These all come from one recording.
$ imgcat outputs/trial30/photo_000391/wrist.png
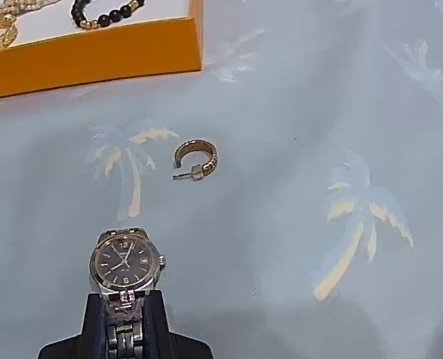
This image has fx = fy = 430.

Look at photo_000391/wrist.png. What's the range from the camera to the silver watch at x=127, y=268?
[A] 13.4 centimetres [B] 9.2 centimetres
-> [A] 13.4 centimetres
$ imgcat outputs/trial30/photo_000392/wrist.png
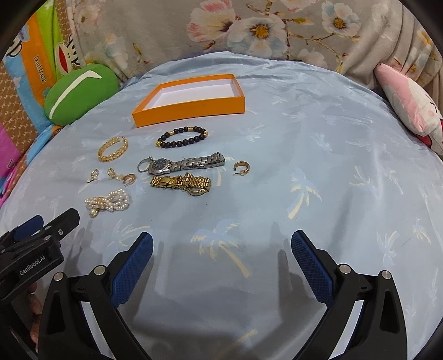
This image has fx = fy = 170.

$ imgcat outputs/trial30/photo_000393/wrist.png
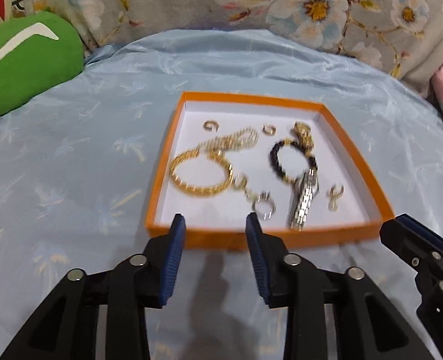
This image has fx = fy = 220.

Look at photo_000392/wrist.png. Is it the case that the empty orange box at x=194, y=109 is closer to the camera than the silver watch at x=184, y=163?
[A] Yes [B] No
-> [B] No
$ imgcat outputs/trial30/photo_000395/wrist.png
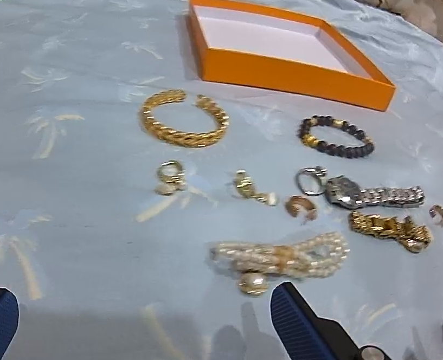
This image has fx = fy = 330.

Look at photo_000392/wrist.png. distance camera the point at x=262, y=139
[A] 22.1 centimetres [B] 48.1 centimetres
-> [A] 22.1 centimetres
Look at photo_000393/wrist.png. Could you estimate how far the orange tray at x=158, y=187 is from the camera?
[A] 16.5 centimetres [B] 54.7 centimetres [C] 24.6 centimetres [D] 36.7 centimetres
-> [A] 16.5 centimetres
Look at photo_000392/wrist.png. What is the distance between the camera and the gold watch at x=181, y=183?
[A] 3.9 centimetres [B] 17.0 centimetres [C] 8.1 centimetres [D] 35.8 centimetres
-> [B] 17.0 centimetres
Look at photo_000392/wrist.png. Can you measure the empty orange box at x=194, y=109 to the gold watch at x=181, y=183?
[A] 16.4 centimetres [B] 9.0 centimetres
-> [A] 16.4 centimetres
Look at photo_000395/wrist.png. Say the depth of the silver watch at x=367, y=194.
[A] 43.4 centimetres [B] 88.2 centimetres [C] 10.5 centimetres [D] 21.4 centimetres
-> [D] 21.4 centimetres
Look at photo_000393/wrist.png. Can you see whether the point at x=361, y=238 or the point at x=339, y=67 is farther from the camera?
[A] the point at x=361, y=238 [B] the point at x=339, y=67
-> [B] the point at x=339, y=67
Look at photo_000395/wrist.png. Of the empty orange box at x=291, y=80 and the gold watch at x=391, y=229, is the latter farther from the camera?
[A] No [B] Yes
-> [A] No
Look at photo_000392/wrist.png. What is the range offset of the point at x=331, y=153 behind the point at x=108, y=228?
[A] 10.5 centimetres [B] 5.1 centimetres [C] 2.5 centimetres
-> [B] 5.1 centimetres
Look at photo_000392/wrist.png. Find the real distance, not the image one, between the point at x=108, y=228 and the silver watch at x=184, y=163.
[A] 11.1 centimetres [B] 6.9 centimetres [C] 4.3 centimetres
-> [A] 11.1 centimetres
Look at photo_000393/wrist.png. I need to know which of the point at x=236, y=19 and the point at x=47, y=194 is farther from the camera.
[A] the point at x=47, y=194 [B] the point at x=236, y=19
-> [B] the point at x=236, y=19
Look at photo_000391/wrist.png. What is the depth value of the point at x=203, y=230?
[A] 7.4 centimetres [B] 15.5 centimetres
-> [B] 15.5 centimetres
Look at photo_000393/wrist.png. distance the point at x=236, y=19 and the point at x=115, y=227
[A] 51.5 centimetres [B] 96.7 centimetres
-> [A] 51.5 centimetres
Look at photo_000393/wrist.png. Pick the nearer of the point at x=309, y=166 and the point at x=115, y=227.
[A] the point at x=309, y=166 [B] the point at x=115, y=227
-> [B] the point at x=115, y=227
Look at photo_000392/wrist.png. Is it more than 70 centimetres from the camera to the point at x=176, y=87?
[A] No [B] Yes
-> [A] No
